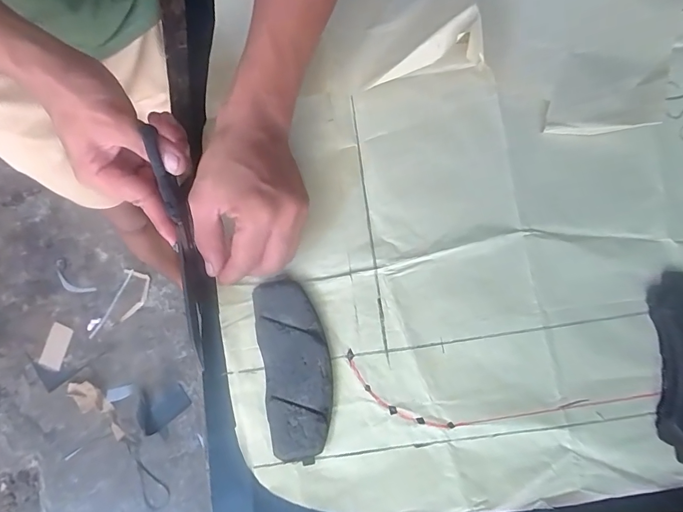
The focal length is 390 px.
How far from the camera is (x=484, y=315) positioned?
337 mm

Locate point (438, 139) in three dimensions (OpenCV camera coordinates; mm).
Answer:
(90, -109, 366)

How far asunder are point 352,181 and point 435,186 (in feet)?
0.249

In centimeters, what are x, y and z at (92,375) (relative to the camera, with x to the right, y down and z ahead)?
(-77.2, 37.1, 117.5)

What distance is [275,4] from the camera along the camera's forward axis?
28.7 cm

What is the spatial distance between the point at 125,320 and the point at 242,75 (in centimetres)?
117.1

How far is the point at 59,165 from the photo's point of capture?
1.716 feet

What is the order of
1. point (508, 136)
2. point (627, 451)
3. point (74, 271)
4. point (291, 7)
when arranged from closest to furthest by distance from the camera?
point (291, 7) → point (627, 451) → point (508, 136) → point (74, 271)

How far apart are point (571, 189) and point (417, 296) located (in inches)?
6.66

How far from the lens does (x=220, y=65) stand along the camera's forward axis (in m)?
0.391

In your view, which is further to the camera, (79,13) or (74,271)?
(74,271)

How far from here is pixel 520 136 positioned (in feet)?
1.209

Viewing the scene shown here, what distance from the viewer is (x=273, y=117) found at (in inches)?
11.86

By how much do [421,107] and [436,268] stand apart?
15.4cm

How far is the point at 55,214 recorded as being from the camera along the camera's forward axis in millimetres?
1293

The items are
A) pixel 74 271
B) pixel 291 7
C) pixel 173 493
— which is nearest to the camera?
pixel 291 7

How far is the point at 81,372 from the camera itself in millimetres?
1181

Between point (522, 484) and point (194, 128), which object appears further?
point (194, 128)

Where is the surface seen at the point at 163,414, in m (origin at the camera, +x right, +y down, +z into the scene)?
(-0.540, 0.483, 1.161)

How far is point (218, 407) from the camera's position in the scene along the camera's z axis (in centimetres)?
31.9

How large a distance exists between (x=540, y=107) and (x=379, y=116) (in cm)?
15.4

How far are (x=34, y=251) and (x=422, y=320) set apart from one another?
147.8 centimetres

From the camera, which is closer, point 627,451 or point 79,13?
point 627,451
